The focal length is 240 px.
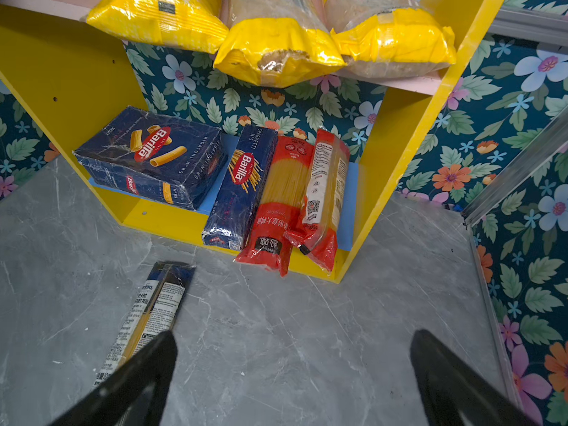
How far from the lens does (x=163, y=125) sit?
443mm

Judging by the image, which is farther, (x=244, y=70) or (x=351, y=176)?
(x=351, y=176)

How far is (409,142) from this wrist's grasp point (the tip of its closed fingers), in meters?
0.210

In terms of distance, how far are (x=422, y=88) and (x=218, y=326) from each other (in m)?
0.458

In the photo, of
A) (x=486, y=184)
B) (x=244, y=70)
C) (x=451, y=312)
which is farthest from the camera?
(x=486, y=184)

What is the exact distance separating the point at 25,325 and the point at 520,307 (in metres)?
0.944

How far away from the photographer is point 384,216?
61.5cm

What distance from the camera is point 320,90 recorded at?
1.787 feet

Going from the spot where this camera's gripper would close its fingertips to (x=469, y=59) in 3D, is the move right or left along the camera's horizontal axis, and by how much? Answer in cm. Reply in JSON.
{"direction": "right", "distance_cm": 13.5}

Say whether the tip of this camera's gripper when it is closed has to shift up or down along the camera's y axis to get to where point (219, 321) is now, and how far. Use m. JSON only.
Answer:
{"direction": "down", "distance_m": 0.143}

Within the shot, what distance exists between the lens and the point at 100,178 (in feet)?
1.304

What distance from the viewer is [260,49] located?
0.141 metres

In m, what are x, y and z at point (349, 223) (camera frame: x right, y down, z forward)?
(0.116, 0.016, 0.416)

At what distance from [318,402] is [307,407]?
19 millimetres

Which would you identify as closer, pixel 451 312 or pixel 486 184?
pixel 451 312

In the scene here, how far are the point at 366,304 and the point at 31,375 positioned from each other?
577 mm

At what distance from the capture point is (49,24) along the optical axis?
332 millimetres

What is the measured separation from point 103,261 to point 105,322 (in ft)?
0.409

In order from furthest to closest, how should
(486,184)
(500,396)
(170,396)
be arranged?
1. (486,184)
2. (170,396)
3. (500,396)

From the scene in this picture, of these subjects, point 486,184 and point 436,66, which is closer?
point 436,66

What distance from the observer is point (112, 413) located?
0.066m

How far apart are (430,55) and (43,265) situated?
704mm

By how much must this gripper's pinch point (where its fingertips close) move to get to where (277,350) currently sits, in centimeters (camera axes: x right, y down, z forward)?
(-1.2, 18.3, 33.8)

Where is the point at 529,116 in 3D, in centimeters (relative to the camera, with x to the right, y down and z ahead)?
(51.0, -18.8, 46.6)

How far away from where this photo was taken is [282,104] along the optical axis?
0.595 meters

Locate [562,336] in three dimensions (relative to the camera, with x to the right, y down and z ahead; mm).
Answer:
(481, 200, 396)

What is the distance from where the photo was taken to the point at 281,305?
47.9 centimetres
